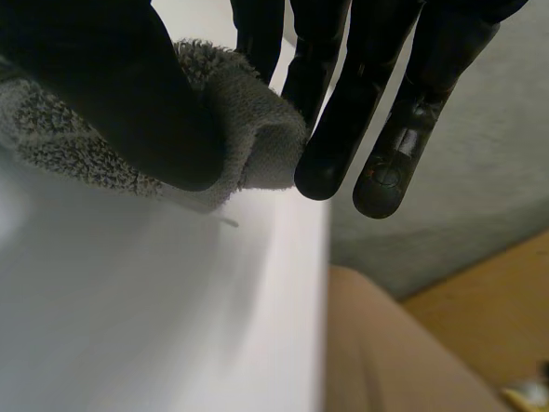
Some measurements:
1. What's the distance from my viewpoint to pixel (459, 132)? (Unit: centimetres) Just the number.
71.6
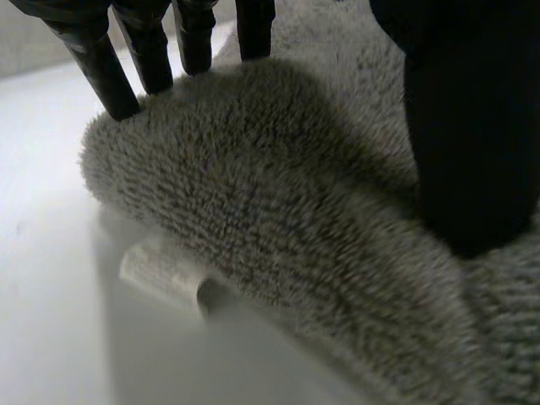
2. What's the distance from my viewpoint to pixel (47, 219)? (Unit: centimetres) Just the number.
18.7
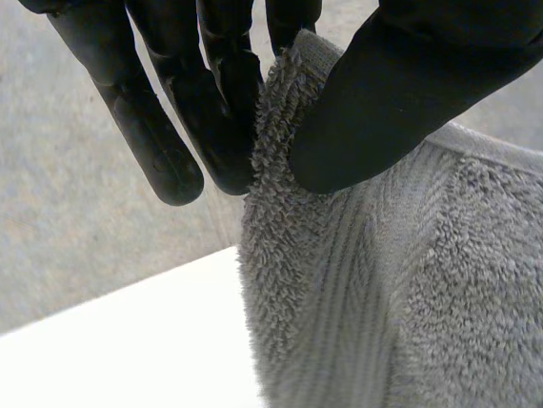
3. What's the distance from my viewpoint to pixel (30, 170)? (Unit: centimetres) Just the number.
58.8
